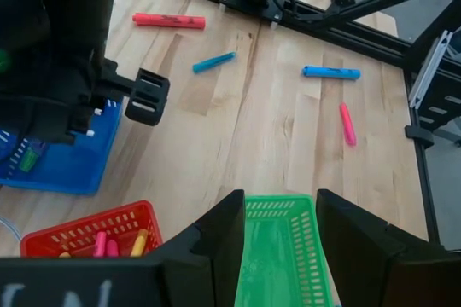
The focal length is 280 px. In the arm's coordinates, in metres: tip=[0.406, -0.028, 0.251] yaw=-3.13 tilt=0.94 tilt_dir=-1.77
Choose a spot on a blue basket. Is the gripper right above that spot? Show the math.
Blue basket: pixel (66, 171)
Spot straight below the gripper: (208, 285)
Offset right in the picture ~ -0.184 m
Offset up in the picture ~ 0.118 m
Picture right, in the arm's axes = (cos(yaw), sin(yaw)) = (cos(-3.13), sin(-3.13)) = (-1.000, -0.012)
Picture up, in the arm's axes = (-sin(yaw), cos(yaw)) = (0.012, -1.000)
Move = offset right * picture right + offset up * picture up = -0.184 * (-1.000, -0.012) + 0.118 * (0.012, -1.000) = (0.185, -0.116) m
New position = tip + move = (0.406, -0.028) + (0.185, -0.116) = (0.591, -0.144) m
Distance to move = sqrt(0.185**2 + (-0.116)**2) = 0.218 m
Lined up (within 0.02 m)? 0.218 >= 0.02, so no
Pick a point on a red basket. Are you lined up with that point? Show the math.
Red basket: pixel (70, 237)
Spot straight below the gripper: (208, 285)
Offset right in the picture ~ -0.146 m
Offset up in the picture ~ 0.035 m
Picture right, in the arm's axes = (cos(yaw), sin(yaw)) = (cos(-3.13), sin(-3.13)) = (-1.000, -0.012)
Picture up, in the arm's axes = (-sin(yaw), cos(yaw)) = (0.012, -1.000)
Move = offset right * picture right + offset up * picture up = -0.146 * (-1.000, -0.012) + 0.035 * (0.012, -1.000) = (0.146, -0.033) m
New position = tip + move = (0.406, -0.028) + (0.146, -0.033) = (0.552, -0.061) m
Distance to move = sqrt(0.146**2 + (-0.033)**2) = 0.150 m
Lined up (within 0.02 m)? 0.150 >= 0.02, so no
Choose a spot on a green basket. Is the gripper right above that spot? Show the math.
Green basket: pixel (283, 281)
Spot straight below the gripper: (208, 285)
Offset right in the picture ~ 0.090 m
Offset up in the picture ~ 0.006 m
Picture right, in the arm's axes = (cos(yaw), sin(yaw)) = (cos(-3.13), sin(-3.13)) = (-1.000, -0.012)
Picture up, in the arm's axes = (-sin(yaw), cos(yaw)) = (0.012, -1.000)
Move = offset right * picture right + offset up * picture up = 0.090 * (-1.000, -0.012) + 0.006 * (0.012, -1.000) = (-0.090, -0.007) m
New position = tip + move = (0.406, -0.028) + (-0.090, -0.007) = (0.316, -0.035) m
Distance to move = sqrt((-0.090)**2 + (-0.007)**2) = 0.090 m
Lined up (within 0.02 m)? 0.090 >= 0.02, so no
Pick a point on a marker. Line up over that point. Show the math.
Marker: pixel (311, 71)
Spot straight below the gripper: (208, 285)
Offset right in the picture ~ 0.151 m
Offset up in the picture ~ 0.363 m
Picture right, in the arm's axes = (cos(yaw), sin(yaw)) = (cos(-3.13), sin(-3.13)) = (-1.000, -0.012)
Picture up, in the arm's axes = (-sin(yaw), cos(yaw)) = (0.012, -1.000)
Move = offset right * picture right + offset up * picture up = 0.151 * (-1.000, -0.012) + 0.363 * (0.012, -1.000) = (-0.147, -0.365) m
New position = tip + move = (0.406, -0.028) + (-0.147, -0.365) = (0.259, -0.393) m
Distance to move = sqrt((-0.147)**2 + (-0.365)**2) = 0.393 m
Lined up to begin with (within 0.02 m)? 0.393 >= 0.02, so no
